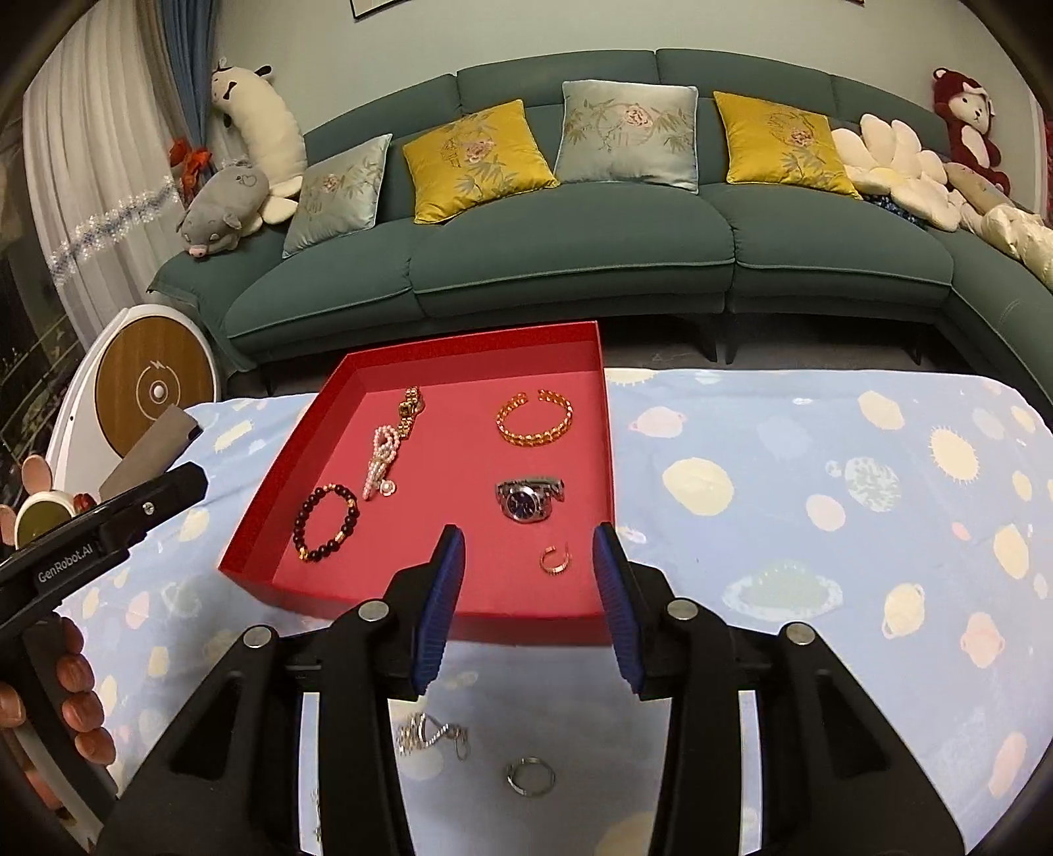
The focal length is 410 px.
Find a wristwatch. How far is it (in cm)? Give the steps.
Location: (528, 499)
Opposite edges: (499, 503), (562, 498)
Size in pixels = sqrt((562 - 499)**2 + (503 - 498)**2) = 63 px
True size ~ 4.0 cm
Distance = focal length * true size / size in pixels = 410 * 4.0 / 63 = 26.0 cm
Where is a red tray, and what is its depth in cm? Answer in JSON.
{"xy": [277, 474], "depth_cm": 25.9}
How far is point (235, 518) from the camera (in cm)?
29.2
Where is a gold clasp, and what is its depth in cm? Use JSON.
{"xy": [388, 447], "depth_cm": 30.7}
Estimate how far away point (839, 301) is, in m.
0.676
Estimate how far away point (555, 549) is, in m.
0.229
